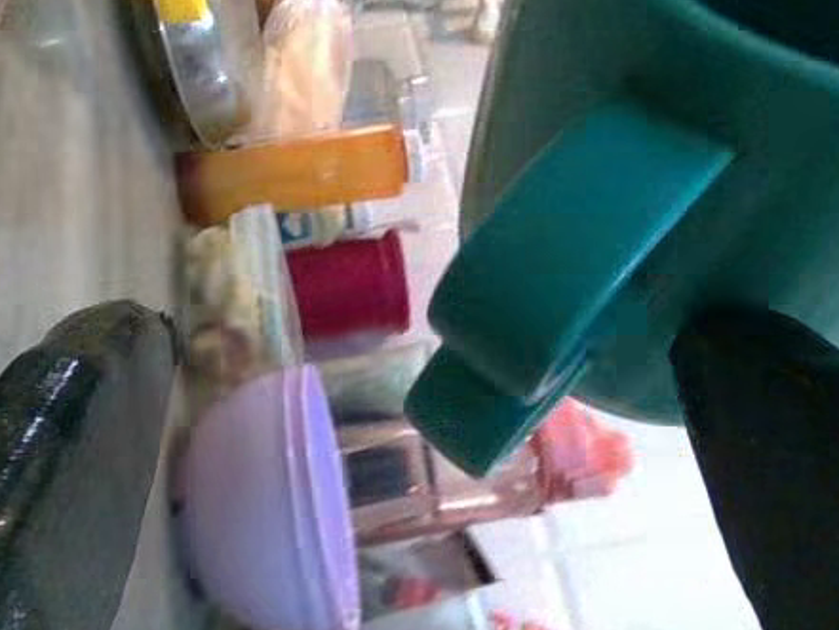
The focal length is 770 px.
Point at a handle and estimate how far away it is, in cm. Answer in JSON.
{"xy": [526, 290], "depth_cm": 7.8}
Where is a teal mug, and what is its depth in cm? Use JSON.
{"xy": [716, 109], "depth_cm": 7.6}
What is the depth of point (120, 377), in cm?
7.7
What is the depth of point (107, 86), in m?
0.391
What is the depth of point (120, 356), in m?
0.078
